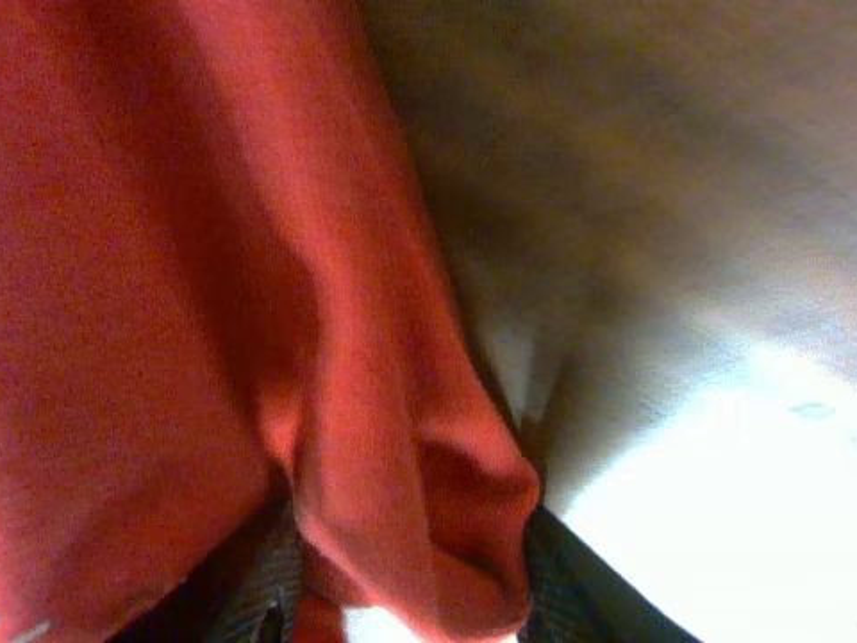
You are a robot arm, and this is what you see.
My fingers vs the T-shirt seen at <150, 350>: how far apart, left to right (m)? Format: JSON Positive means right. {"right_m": -0.037}
